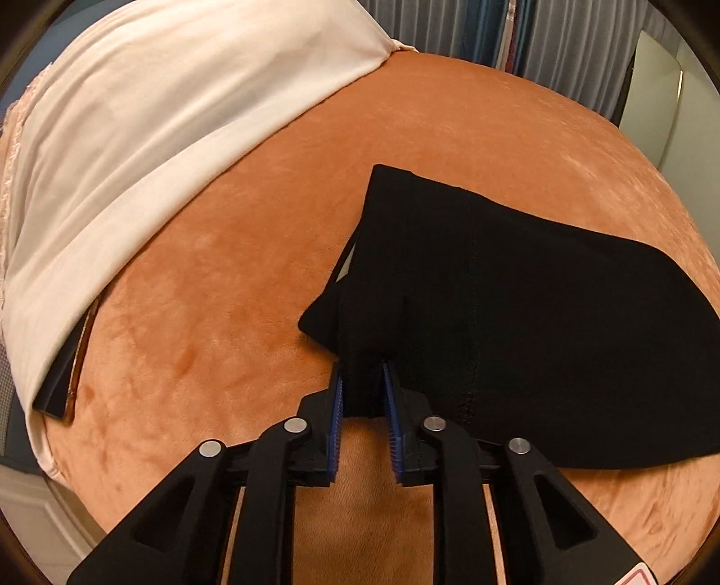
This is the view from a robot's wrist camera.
How far is the black pants near (518, 315) from the white duvet near (158, 113)?
A. 42.8cm B. 154.1cm C. 22.6cm D. 81.2cm
=> A.
How far is the orange bed cover near (225, 293) from pixel (340, 135)?
A. 40.3cm B. 21.0cm C. 77.2cm D. 147.9cm
=> B.
How far is pixel (595, 294) from pixel (485, 414)?
A. 7.4cm B. 13.1cm
=> B.
How far is pixel (221, 221) from pixel (142, 254)?
A. 1.7cm B. 0.8cm C. 7.4cm D. 3.6cm
=> C.
How far is pixel (194, 264) from pixel (294, 470)?
A. 23.8cm B. 15.4cm
=> B.
nearer the camera? the white duvet near (158, 113) or the black pants near (518, 315)
A. the black pants B. the white duvet
=> A.
checking depth order, pixel (221, 221) or the orange bed cover near (225, 293) nearer the camera?
A. the orange bed cover near (225, 293) B. pixel (221, 221)
=> A.
Work out how far pixel (294, 470) is from the camera's viewpoint.
A. 6.4cm B. 3.6cm
=> A.
